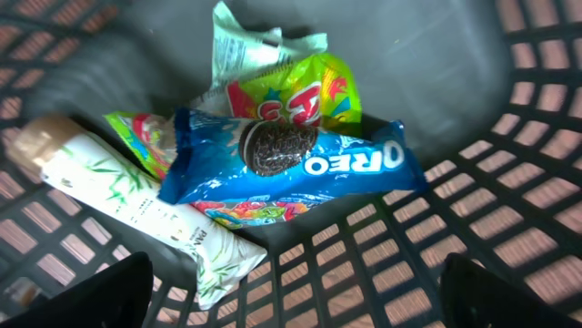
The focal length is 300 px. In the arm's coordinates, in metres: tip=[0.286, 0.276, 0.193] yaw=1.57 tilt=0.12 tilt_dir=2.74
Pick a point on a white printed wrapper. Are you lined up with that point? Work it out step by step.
White printed wrapper: at (87, 171)
Spot straight below the gripper: (284, 173)
Offset right in the picture ≈ -0.142 m
Offset up in the picture ≈ -0.013 m
Picture right, in the arm's axes = (cos(yaw), sin(yaw)) = (cos(1.57), sin(1.57)) = (0.001, 1.000)
Picture up, in the arm's axes = (-sin(yaw), cos(yaw)) = (-1.000, 0.001)
Move = offset right × picture right + offset up × picture up = -0.142 × (0.001, 1.000) + (-0.013) × (-1.000, 0.001) = (0.013, -0.142) m
New position = tip + move = (0.286, 0.276) + (0.013, -0.142) = (0.299, 0.134) m
Length of the move = √(0.013² + (-0.142)²) = 0.143 m
Lined up (within 0.02 m)? 0.143 ≥ 0.02, so no
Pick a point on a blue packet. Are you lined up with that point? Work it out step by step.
Blue packet: at (247, 160)
Spot straight below the gripper: (284, 173)
Offset right in the picture ≈ -0.021 m
Offset up in the picture ≈ 0.009 m
Picture right, in the arm's axes = (cos(yaw), sin(yaw)) = (cos(1.57), sin(1.57)) = (0.001, 1.000)
Picture up, in the arm's axes = (-sin(yaw), cos(yaw)) = (-1.000, 0.001)
Move = offset right × picture right + offset up × picture up = -0.021 × (0.001, 1.000) + 0.009 × (-1.000, 0.001) = (-0.009, -0.021) m
New position = tip + move = (0.286, 0.276) + (-0.009, -0.021) = (0.277, 0.255) m
Length of the move = √((-0.009)² + (-0.021)²) = 0.023 m
Lined up (within 0.02 m)? 0.023 ≥ 0.02, so no
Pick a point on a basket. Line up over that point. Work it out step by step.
Basket: at (467, 65)
Spot straight below the gripper: (284, 173)
Offset right in the picture ≈ 0.150 m
Offset up in the picture ≈ 0.061 m
Picture right, in the arm's axes = (cos(yaw), sin(yaw)) = (cos(1.57), sin(1.57)) = (0.001, 1.000)
Picture up, in the arm's axes = (-sin(yaw), cos(yaw)) = (-1.000, 0.001)
Move = offset right × picture right + offset up × picture up = 0.150 × (0.001, 1.000) + 0.061 × (-1.000, 0.001) = (-0.061, 0.150) m
New position = tip + move = (0.286, 0.276) + (-0.061, 0.150) = (0.225, 0.426) m
Length of the move = √((-0.061)² + 0.150²) = 0.162 m
Already lined up (within 0.02 m)? 0.162 ≥ 0.02, so no
